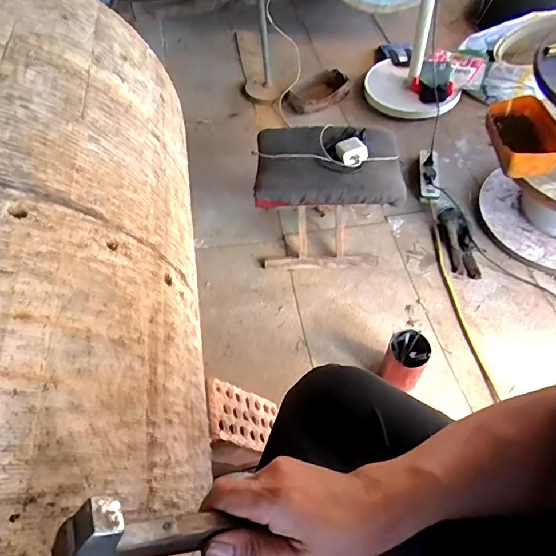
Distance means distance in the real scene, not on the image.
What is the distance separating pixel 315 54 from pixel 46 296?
1.583m

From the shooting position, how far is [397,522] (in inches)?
12.82

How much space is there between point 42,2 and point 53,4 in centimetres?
1.5

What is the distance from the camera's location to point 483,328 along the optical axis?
1.030m

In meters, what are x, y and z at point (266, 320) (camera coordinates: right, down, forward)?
(-0.027, 0.102, 1.077)

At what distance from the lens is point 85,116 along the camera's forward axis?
55.1cm

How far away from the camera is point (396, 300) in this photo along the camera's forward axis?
108.1 cm

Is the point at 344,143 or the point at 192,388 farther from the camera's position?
the point at 344,143

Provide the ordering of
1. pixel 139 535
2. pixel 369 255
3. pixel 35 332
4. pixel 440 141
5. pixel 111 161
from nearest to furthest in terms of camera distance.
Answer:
pixel 139 535, pixel 35 332, pixel 111 161, pixel 369 255, pixel 440 141

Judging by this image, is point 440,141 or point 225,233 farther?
point 440,141

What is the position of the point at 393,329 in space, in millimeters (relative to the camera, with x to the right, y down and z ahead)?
(273, 121, 1042)

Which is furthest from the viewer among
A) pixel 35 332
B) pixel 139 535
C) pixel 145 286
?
pixel 145 286

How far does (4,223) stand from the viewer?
400mm

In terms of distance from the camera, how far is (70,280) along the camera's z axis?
412 mm

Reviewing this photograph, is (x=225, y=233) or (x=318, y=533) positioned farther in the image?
(x=225, y=233)

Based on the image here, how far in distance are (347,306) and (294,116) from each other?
0.769 m

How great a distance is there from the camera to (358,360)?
100.4 centimetres

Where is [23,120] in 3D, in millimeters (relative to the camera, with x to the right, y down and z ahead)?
(-276, -170, 480)

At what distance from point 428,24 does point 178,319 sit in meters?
1.287

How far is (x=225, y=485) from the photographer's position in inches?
12.37

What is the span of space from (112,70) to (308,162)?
18.30 inches

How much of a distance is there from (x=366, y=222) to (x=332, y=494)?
985 mm

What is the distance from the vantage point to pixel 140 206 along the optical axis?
54.9 centimetres
